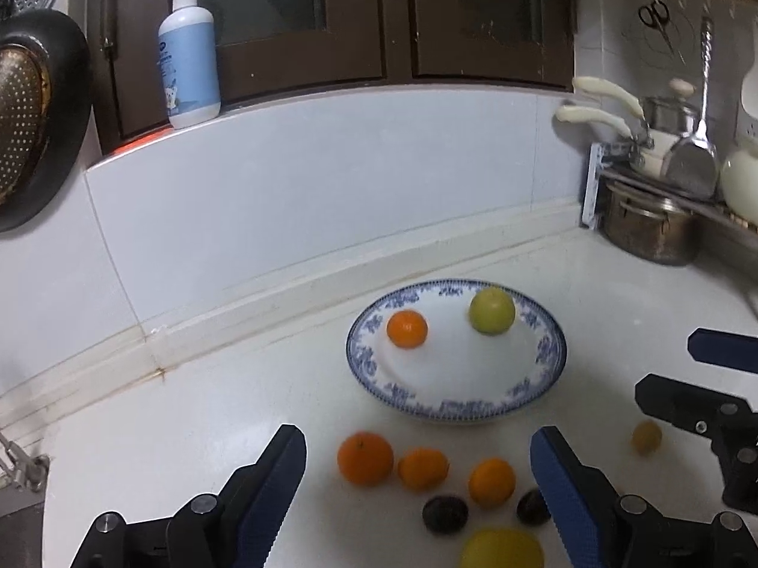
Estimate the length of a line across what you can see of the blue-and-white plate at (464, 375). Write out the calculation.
Actual span ≈ 21.4 cm
Opposite edges: (346, 346), (566, 355)
Apparent span = √((566 - 346)² + (355 - 346)²) = 220 px
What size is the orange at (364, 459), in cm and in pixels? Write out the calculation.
Actual span ≈ 3.9 cm
Opposite edges: (337, 459), (393, 459)
Apparent span = 393 - 337 = 56 px
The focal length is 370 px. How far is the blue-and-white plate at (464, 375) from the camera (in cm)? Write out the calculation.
Depth = focal length · actual span / apparent span = 370 · 21.4 / 220 = 36.0 cm
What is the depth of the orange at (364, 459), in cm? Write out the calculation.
Depth = focal length · actual span / apparent span = 370 · 3.9 / 56 = 25.8 cm
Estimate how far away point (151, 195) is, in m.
0.274
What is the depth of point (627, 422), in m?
0.278
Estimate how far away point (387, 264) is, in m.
0.455
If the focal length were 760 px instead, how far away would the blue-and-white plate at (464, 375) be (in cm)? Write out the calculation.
Depth = focal length · actual span / apparent span = 760 · 21.4 / 220 = 73.9 cm
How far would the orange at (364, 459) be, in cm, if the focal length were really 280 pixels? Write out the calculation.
Depth = focal length · actual span / apparent span = 280 · 3.9 / 56 = 19.5 cm
